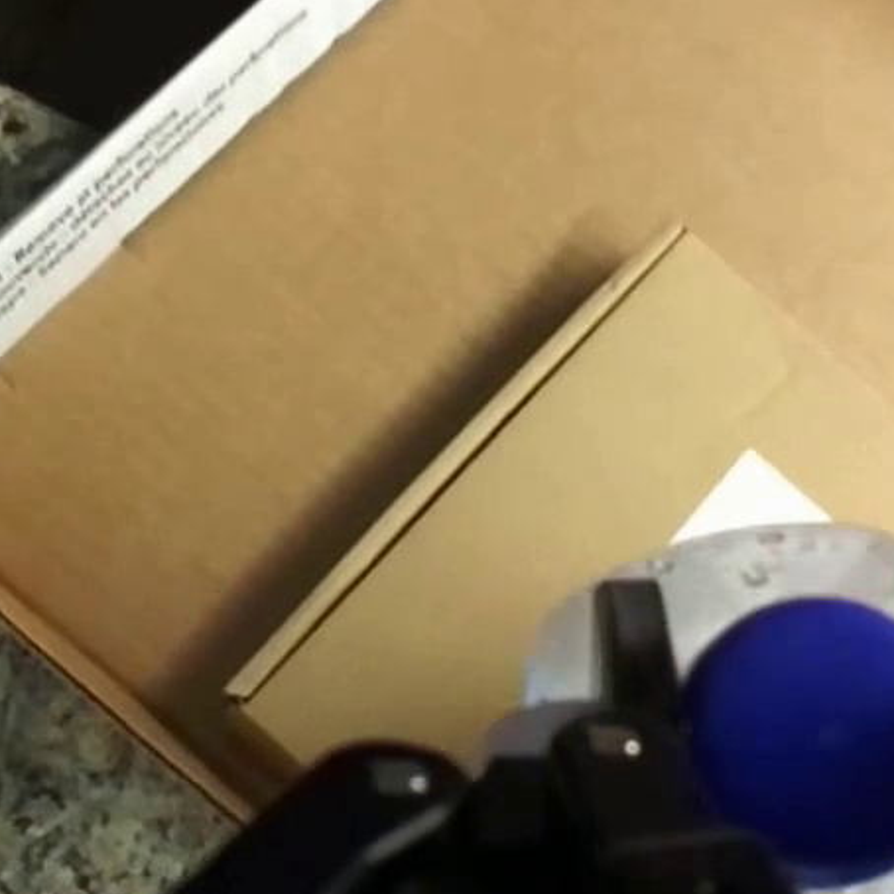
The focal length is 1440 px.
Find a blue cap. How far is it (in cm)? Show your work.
Position in the image: (820, 709)
Edge pixels: (820, 599), (820, 885)
Size in pixels = 885 − 599 = 286 px
Actual size ≈ 3.1 cm
Depth = focal length × actual size / size in pixels = 1440 × 3.1 / 286 = 15.6 cm
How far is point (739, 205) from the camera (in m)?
0.392
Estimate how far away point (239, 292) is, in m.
0.365
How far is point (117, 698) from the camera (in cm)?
32.2
